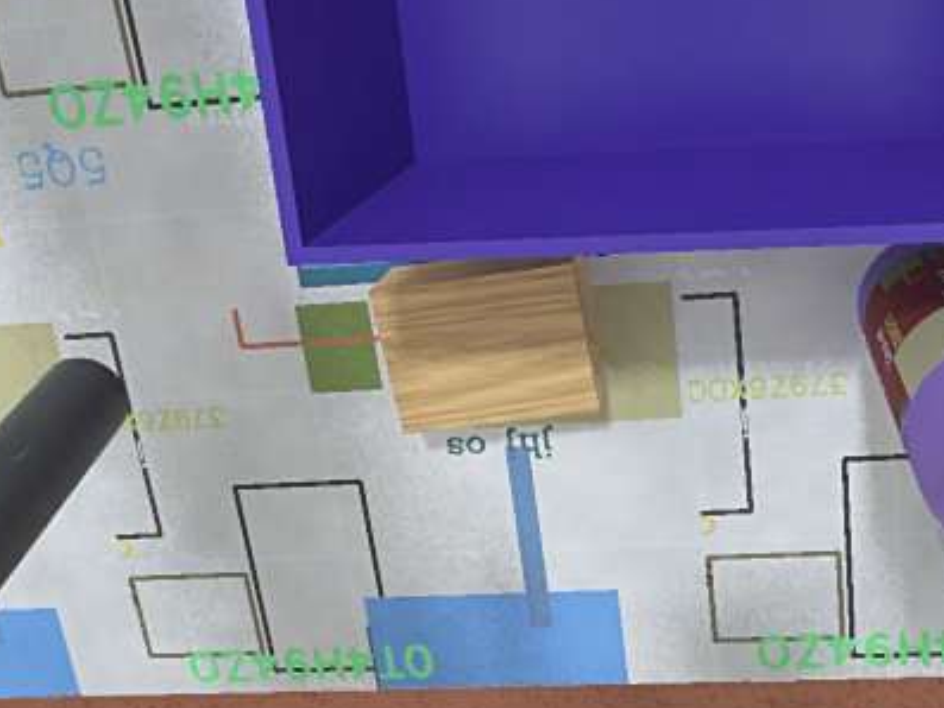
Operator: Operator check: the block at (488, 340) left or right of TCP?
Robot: Left
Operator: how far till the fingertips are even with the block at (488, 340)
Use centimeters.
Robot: About 15.7 cm
